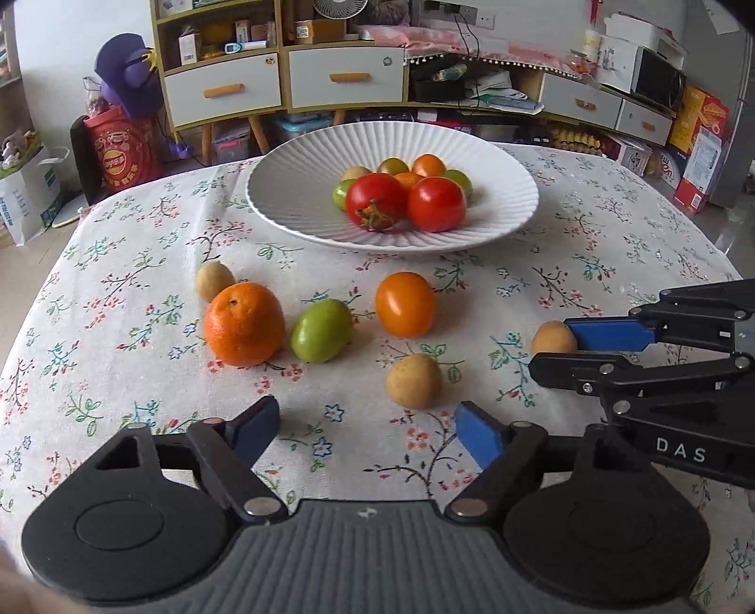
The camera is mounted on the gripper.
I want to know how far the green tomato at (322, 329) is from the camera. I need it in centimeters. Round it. ~16 centimeters
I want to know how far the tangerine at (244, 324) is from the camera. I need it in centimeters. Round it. ~15 centimeters
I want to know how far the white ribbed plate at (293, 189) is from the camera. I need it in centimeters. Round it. ~25 centimeters
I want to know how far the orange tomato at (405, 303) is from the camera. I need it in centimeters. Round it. ~17 centimeters
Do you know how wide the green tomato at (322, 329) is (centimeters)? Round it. ~3 centimeters
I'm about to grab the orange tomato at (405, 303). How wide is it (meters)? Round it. ~0.03 meters
